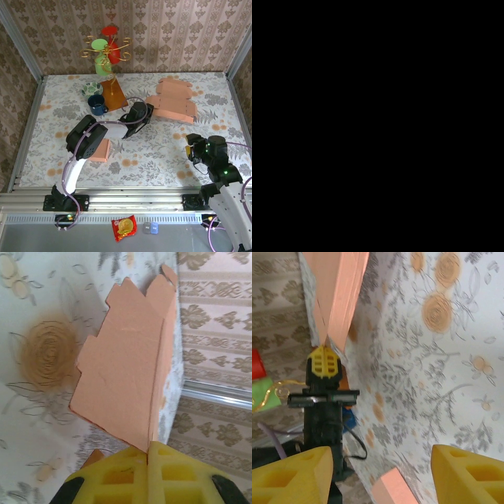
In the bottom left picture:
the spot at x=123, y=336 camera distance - 103 millimetres.
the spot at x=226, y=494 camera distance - 51 millimetres.
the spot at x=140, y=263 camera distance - 207 millimetres.
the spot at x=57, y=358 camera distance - 131 millimetres.
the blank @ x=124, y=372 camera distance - 95 millimetres.
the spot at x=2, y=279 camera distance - 93 millimetres.
